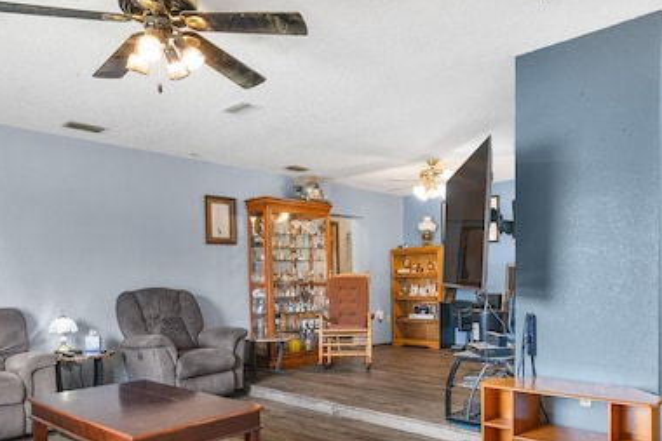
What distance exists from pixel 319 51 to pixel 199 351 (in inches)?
117

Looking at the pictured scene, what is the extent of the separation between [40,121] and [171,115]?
3.77ft

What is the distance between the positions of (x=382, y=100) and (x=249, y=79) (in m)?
1.58

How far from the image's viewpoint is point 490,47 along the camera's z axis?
3.20 metres

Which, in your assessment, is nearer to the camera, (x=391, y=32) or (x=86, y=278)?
(x=391, y=32)

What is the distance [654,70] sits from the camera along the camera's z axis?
2697 millimetres

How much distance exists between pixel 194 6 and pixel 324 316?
471 centimetres

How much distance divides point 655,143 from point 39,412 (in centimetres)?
382

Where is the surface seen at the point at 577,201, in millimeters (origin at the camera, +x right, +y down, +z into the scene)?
(1454, -111, 2927)

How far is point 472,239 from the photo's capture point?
3.09 metres

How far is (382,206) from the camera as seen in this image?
27.5 feet

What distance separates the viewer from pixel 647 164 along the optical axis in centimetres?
268

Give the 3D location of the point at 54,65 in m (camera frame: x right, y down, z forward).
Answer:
(-1.75, -0.97, 3.64)

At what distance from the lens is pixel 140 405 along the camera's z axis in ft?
9.91

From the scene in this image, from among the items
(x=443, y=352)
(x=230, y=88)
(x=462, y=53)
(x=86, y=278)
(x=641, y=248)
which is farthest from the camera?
(x=443, y=352)

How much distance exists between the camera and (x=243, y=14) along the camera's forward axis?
2.31 meters

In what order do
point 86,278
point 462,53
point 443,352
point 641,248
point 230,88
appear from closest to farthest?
point 641,248 < point 462,53 < point 230,88 < point 86,278 < point 443,352

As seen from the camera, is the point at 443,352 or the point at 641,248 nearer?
the point at 641,248

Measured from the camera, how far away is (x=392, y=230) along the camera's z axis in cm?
848

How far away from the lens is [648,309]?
2.59 meters

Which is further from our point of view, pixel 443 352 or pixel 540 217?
pixel 443 352

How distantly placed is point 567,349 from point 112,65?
2917mm

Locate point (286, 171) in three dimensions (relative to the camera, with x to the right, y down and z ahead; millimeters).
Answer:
(-553, -619, 7002)
